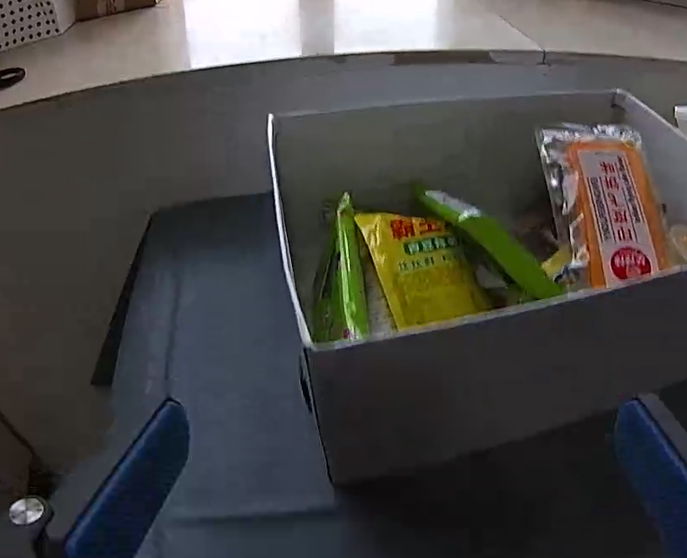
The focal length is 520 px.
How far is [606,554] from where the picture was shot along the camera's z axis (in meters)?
0.22

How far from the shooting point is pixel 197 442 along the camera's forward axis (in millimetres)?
294

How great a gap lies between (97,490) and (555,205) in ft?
0.99

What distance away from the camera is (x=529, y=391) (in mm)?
242

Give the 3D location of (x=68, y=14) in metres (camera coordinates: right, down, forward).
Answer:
(-0.401, -0.358, 0.589)

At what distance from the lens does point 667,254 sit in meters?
0.28

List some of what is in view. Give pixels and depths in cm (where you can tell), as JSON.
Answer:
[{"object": "green packet", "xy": [343, 272], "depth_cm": 29.4}, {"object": "orange-labelled packet", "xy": [609, 209], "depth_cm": 29.3}, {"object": "yellow packet", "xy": [419, 268], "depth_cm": 30.7}, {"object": "green stick pack", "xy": [486, 243]}, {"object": "white box", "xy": [524, 365], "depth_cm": 22.4}]

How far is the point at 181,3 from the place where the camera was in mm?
617

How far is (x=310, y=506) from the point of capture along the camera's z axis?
0.862 ft

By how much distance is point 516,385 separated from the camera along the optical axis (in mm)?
235

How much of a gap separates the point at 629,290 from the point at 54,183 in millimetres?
486

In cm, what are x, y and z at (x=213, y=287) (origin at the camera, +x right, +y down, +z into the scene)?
(-10.1, 0.7, 39.5)

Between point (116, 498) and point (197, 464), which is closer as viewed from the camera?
point (116, 498)

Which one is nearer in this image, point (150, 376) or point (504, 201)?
point (150, 376)

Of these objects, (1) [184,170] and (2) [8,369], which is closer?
(1) [184,170]

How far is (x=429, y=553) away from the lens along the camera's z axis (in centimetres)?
23.8

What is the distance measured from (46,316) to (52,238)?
0.407 ft

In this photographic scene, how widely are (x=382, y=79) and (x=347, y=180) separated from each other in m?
0.11
